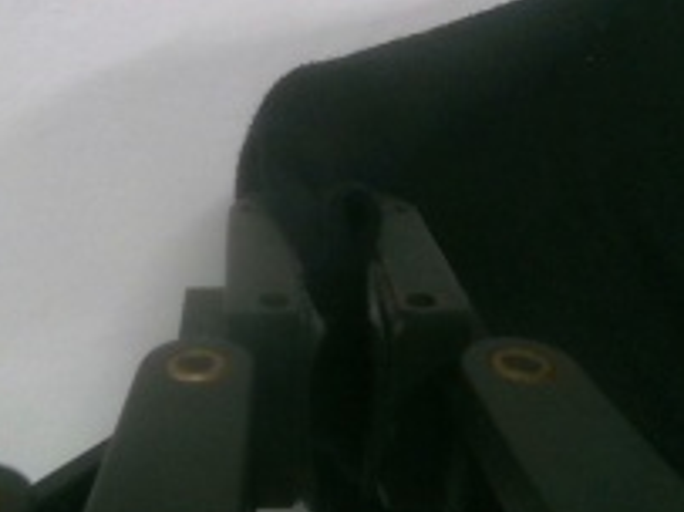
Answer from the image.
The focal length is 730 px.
> I'd like to know which is nearer the camera: pixel column 315, row 193 or pixel column 368, row 8.
pixel column 315, row 193
> I'd like to know the distance between pixel column 368, row 8 and pixel column 45, row 257. Report lengths in millimeters. Just the number.
93
> What's the distance from my viewpoint to pixel column 392, row 207? Report lengths in millimeters. Just the number.
115
